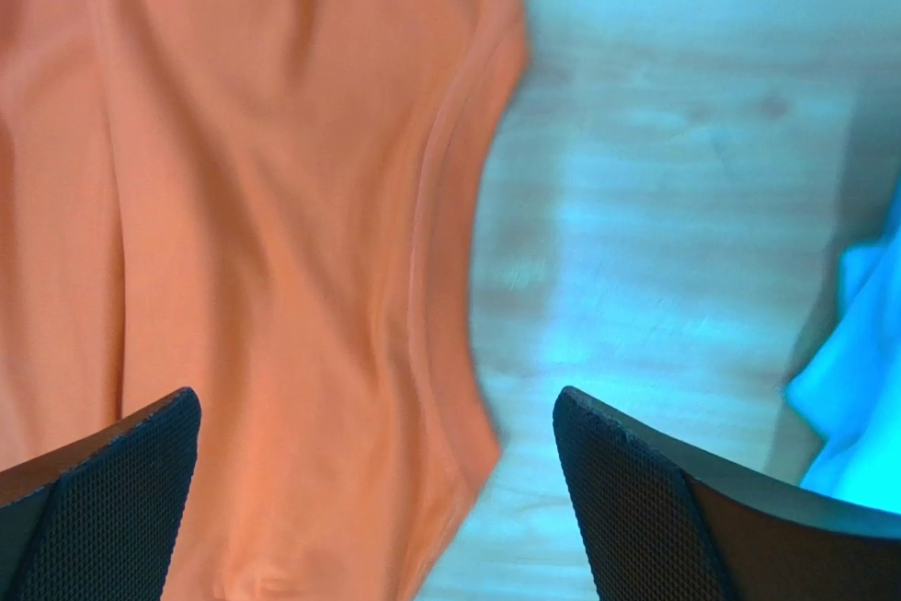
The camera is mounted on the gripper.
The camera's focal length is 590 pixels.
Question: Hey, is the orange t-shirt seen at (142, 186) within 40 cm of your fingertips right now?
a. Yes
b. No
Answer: a. Yes

